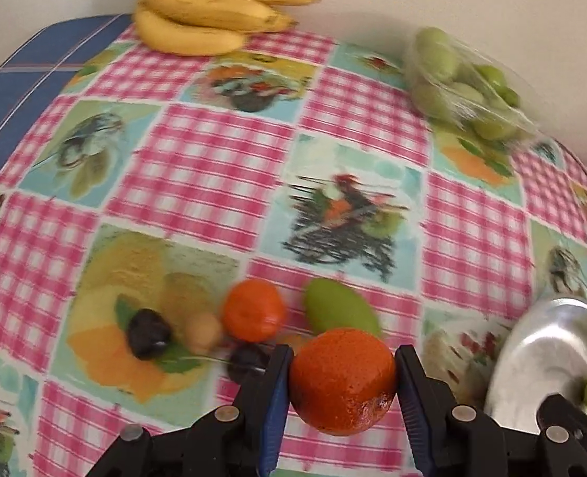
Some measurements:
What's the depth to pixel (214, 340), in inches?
6.7
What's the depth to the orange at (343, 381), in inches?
3.6
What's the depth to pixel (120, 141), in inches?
9.8
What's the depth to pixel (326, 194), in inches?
9.7
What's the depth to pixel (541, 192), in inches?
11.5
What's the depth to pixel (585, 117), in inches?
12.3
